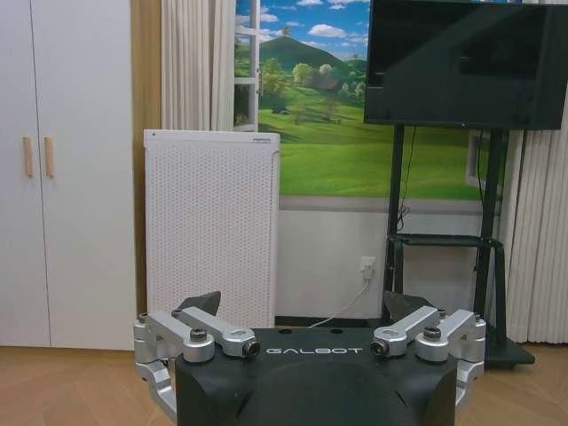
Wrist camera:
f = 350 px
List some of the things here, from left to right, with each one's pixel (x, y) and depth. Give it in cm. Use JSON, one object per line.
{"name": "white wardrobe", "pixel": [67, 264], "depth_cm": 153.1}
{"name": "beige curtain", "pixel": [198, 35], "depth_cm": 172.4}
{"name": "white perforated panel", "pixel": [211, 207], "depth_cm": 146.1}
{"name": "green landscape picture", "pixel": [312, 53], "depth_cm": 187.0}
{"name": "white power plug", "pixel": [367, 264], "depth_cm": 201.1}
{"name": "black flat-screen television", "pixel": [432, 63], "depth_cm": 161.8}
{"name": "black tv stand", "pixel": [501, 351], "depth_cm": 166.4}
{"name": "beige curtain", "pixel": [534, 225], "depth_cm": 182.3}

